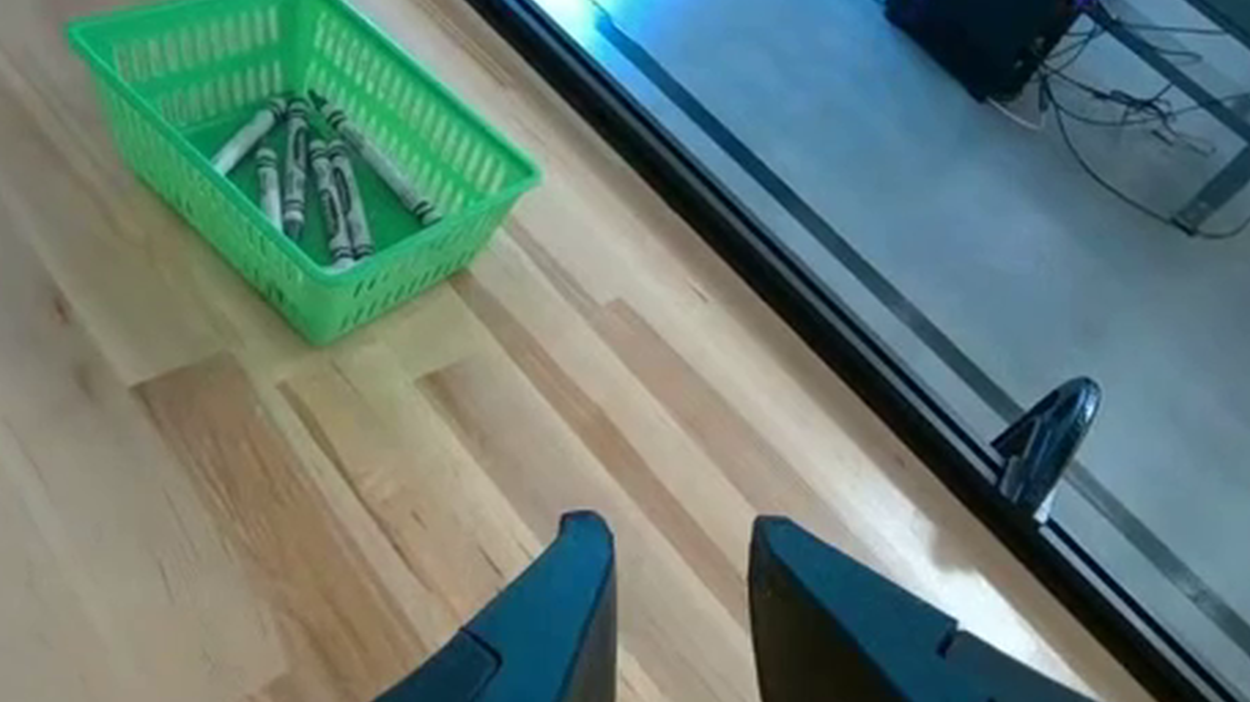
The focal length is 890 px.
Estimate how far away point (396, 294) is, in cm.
35.8
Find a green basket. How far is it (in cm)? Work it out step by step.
Pixel: (195, 56)
Edge pixels: (189, 224), (379, 30)
Apparent span = √((379 - 189)² + (224 - 30)²) = 272 px
Physical span ≈ 11.8 cm
Depth = focal length · physical span / apparent span = 890 · 11.8 / 272 = 38.6 cm
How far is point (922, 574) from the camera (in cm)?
38.1
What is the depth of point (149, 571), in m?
0.277
